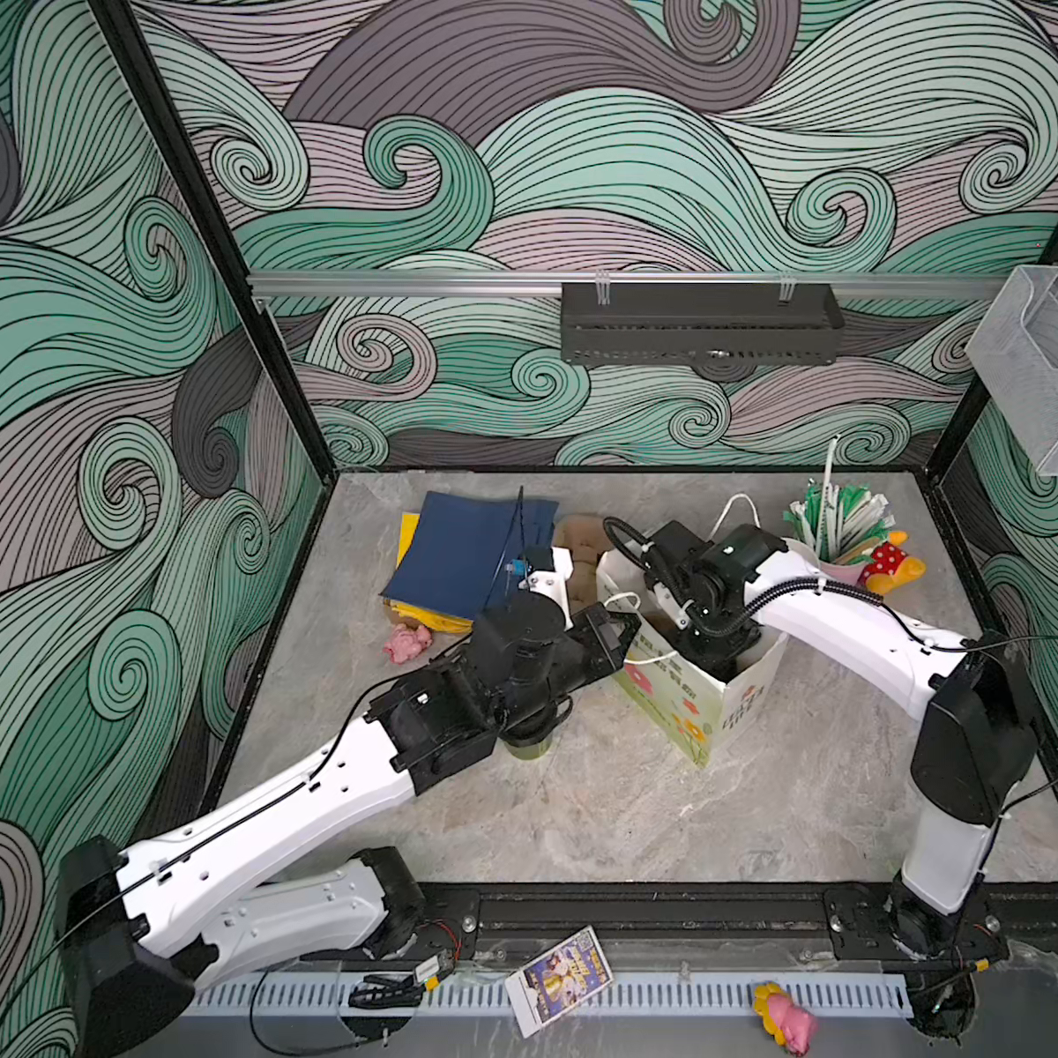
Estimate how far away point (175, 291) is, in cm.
84.5
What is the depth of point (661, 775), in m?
0.867
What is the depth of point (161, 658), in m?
0.822
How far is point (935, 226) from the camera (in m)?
0.920
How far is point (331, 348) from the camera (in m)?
1.079
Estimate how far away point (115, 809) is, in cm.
74.1
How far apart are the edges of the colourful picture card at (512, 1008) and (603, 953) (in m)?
0.109
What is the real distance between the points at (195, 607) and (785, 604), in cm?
79.5
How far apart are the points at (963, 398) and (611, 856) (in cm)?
96.2
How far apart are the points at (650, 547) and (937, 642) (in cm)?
29.0
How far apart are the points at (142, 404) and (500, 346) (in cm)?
51.4
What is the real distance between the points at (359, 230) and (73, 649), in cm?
64.2
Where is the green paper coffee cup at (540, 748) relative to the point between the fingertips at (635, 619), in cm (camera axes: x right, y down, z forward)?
-11.7, 19.4, 14.8
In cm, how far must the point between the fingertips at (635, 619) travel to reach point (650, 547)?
8.2
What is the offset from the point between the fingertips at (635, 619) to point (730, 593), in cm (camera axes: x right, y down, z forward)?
8.5, -3.8, -9.4
